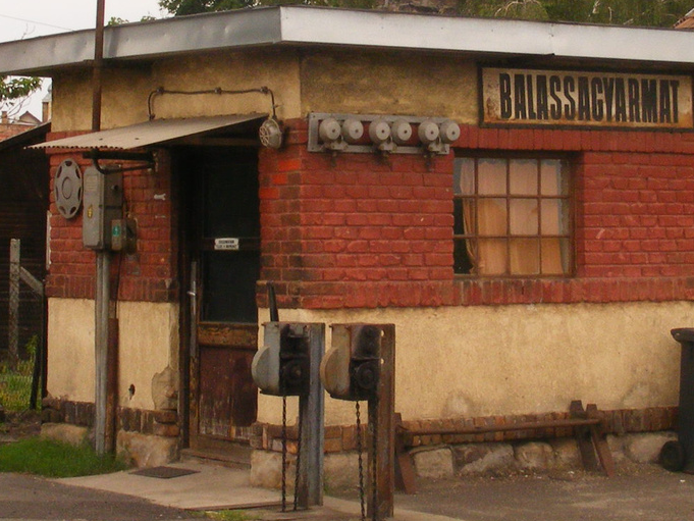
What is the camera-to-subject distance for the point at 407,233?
11856mm

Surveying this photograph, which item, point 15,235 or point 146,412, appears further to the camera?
point 15,235

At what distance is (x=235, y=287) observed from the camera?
41.0 feet

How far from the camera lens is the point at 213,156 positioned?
12.7 metres

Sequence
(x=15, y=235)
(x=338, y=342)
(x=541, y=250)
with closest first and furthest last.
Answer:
(x=338, y=342)
(x=541, y=250)
(x=15, y=235)

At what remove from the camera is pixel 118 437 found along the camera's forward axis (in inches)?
526

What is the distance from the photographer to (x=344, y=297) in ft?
37.9

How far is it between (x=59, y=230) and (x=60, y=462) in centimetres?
216

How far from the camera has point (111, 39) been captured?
1284cm

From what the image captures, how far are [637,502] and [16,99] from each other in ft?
41.2

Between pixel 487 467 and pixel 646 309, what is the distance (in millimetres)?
1846

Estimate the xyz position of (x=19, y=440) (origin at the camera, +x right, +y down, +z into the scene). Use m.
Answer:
(-2.65, 1.45, 14.14)

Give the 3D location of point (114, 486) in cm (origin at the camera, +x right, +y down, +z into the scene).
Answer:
(-160, 155, 1200)

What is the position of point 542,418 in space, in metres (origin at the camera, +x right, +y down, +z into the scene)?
(1.42, 1.14, 12.51)

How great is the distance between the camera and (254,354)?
1221cm

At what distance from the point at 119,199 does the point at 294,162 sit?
2.13m

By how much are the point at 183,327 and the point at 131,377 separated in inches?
29.1

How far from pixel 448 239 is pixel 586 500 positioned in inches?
79.3

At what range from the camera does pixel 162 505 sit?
36.6ft

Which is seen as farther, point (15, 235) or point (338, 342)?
point (15, 235)

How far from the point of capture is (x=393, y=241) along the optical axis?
464 inches

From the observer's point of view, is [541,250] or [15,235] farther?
[15,235]

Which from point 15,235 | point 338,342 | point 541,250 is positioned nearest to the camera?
point 338,342
